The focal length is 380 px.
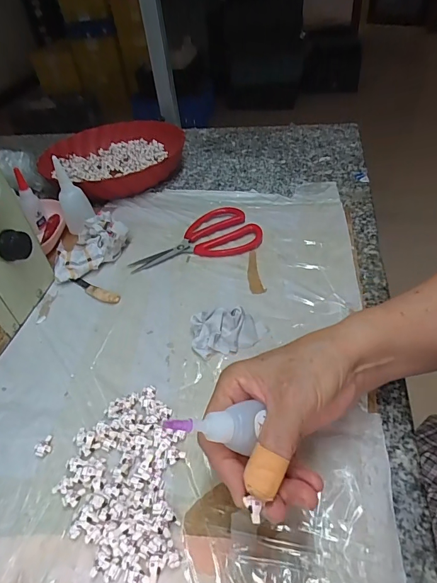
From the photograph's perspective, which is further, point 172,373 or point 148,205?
point 148,205

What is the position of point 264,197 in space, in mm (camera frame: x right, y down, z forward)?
(69, -142, 582)

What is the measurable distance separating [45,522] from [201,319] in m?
0.199

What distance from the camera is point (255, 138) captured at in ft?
2.474

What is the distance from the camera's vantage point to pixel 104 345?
38.6 centimetres

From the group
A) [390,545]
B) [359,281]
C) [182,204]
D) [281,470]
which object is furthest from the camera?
[182,204]

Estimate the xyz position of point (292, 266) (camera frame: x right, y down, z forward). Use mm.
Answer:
(85, -29, 442)

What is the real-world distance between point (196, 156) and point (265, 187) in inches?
7.41

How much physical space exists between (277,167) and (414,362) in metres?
0.456

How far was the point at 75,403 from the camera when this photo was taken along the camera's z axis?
34.2cm

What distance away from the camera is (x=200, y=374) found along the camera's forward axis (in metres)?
0.347

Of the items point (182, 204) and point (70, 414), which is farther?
point (182, 204)

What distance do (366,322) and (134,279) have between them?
0.280 m

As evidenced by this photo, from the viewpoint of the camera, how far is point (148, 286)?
1.452ft

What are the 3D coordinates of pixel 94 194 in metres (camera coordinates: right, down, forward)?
(-0.193, -0.152, 0.600)

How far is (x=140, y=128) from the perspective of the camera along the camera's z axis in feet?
2.492

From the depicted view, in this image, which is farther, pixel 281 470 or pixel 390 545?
pixel 390 545

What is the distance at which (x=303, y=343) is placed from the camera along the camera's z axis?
0.832 ft

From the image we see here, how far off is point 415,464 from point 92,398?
26.6 cm

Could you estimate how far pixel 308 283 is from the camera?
419 millimetres

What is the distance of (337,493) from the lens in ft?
0.870

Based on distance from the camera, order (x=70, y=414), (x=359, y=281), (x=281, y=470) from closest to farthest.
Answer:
(x=281, y=470) < (x=70, y=414) < (x=359, y=281)

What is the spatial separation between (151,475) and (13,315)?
0.791ft
